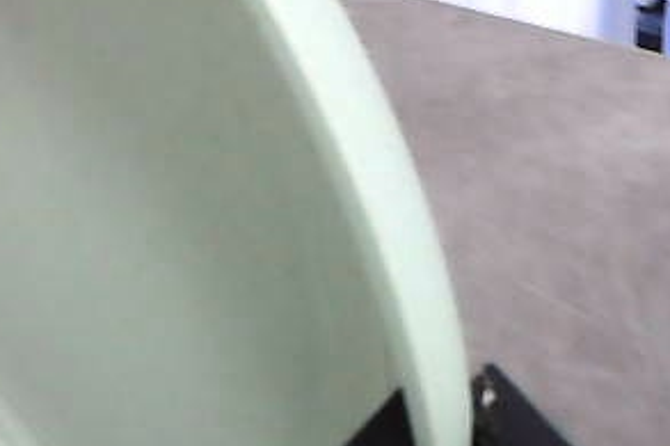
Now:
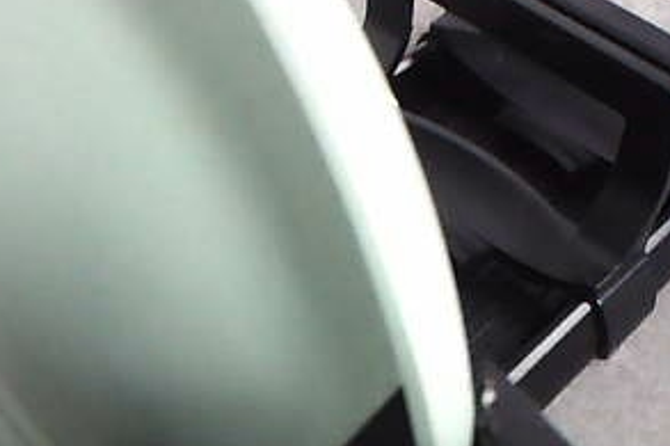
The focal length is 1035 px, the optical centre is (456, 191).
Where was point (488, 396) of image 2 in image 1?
on the gripper
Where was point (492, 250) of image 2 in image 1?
out of view
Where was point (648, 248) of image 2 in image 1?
out of view
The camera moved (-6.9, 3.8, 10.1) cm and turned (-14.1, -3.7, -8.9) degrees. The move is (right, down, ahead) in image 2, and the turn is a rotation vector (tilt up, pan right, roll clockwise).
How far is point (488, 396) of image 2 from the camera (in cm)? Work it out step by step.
In image 1: it moves with the camera, so can't triangulate
Depth by eye ≈ 11.9 cm
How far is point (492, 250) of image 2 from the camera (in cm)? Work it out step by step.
In image 1: out of view, so can't triangulate
Depth by eye ≈ 29.2 cm
